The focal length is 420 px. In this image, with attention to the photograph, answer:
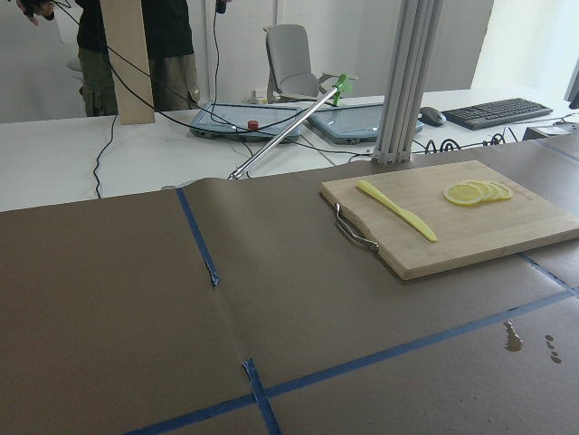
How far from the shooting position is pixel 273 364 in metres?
0.397

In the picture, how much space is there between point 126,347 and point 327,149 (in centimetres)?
80.6

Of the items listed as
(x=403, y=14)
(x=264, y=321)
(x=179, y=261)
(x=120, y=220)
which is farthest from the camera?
(x=403, y=14)

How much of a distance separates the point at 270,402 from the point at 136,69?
3.307ft

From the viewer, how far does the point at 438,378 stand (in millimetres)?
395

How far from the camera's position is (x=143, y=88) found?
1.140 meters

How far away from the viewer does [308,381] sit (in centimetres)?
38.4

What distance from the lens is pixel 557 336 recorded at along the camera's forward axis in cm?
44.7

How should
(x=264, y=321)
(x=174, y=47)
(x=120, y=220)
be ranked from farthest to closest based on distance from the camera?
(x=174, y=47) → (x=120, y=220) → (x=264, y=321)

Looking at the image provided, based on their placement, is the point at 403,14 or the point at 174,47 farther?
the point at 174,47

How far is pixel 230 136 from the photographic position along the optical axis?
111.1 cm

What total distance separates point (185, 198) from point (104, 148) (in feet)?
1.692

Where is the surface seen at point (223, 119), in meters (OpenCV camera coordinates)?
(-0.182, -0.278, 1.167)

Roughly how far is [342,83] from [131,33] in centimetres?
61.6

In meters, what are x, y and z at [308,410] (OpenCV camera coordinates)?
(0.016, 0.164, 0.360)

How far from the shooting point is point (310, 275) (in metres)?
0.510

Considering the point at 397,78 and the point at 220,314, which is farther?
the point at 397,78

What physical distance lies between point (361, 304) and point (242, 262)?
0.154 m

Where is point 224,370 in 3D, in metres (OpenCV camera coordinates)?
(-0.060, 0.140, 0.390)

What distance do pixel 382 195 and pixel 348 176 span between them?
106mm

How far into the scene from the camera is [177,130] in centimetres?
116.0

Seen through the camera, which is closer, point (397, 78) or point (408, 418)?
point (408, 418)

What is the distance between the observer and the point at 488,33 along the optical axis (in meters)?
2.301
